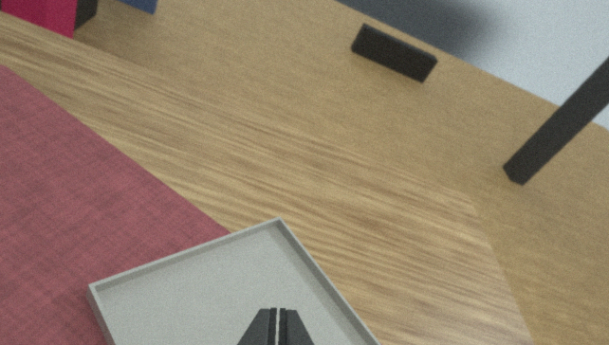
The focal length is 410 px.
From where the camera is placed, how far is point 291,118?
7.217 feet

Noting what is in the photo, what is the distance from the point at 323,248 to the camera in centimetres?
35.0

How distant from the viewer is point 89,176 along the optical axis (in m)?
0.30

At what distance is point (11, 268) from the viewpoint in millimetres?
229

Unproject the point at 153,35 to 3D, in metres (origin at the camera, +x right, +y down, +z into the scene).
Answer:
(-0.838, -0.759, 2.216)

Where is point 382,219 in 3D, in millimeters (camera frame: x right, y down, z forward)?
(78, 46, 416)

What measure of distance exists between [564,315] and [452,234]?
1.93m

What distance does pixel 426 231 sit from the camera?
433mm

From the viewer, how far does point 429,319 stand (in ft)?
1.13

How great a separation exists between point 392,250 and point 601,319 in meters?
2.25

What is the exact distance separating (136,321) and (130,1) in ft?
8.33

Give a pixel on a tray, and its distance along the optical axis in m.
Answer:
[217,303], 0.266 m

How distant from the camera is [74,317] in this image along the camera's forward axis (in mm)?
226

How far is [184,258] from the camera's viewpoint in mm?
277

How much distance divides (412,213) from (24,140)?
36.1 centimetres
